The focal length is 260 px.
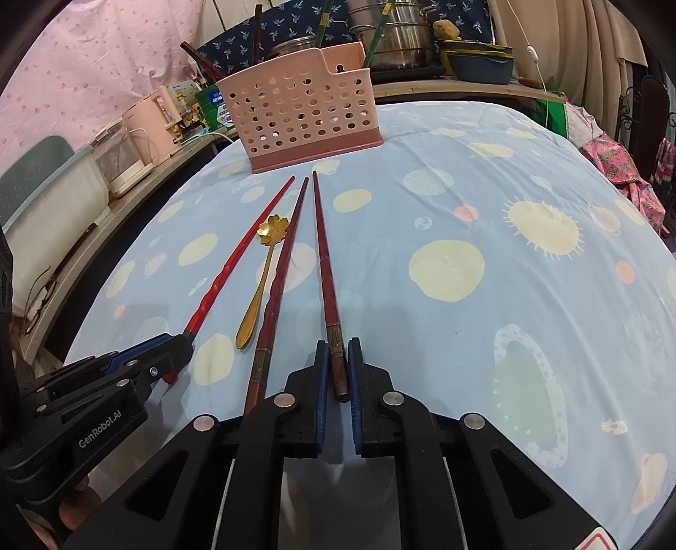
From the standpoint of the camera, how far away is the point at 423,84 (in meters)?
0.55

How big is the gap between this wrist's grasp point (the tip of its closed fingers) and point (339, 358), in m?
0.01

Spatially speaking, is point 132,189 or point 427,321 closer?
point 427,321

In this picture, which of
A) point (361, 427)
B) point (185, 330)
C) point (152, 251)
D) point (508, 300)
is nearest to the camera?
point (361, 427)

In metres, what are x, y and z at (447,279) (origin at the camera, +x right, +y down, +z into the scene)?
(0.060, -0.003, 0.138)

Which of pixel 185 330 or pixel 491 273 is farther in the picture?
pixel 185 330

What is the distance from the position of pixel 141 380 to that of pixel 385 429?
0.374 feet

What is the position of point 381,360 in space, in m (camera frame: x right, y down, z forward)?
(0.019, 0.035, 0.117)

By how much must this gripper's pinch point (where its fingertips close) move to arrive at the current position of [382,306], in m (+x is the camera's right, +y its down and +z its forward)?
(0.022, -0.025, 0.008)

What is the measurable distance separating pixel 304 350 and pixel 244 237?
5.11 inches

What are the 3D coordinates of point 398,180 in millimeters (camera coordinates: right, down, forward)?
(53, -94, 219)

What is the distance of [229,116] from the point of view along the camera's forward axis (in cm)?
66.4

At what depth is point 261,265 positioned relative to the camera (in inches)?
7.32

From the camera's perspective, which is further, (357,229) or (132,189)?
(132,189)

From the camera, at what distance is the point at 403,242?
0.17 meters

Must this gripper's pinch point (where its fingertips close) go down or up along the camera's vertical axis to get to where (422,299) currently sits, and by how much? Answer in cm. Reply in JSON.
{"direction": "up", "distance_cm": 2.9}

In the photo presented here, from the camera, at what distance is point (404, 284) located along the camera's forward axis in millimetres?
143

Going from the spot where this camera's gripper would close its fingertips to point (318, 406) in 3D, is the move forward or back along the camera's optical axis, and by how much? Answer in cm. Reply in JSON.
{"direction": "back", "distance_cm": 5.3}

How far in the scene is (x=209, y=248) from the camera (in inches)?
8.74

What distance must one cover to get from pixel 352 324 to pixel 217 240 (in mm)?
168

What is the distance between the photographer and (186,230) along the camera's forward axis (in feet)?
0.88

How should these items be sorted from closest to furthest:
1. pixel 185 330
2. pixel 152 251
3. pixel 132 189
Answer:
1. pixel 185 330
2. pixel 152 251
3. pixel 132 189

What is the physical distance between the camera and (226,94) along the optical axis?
9.35 inches

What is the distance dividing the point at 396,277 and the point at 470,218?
7.6 centimetres

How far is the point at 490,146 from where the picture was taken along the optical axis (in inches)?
9.36

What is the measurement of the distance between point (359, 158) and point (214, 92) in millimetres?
698

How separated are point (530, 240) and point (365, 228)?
0.386ft
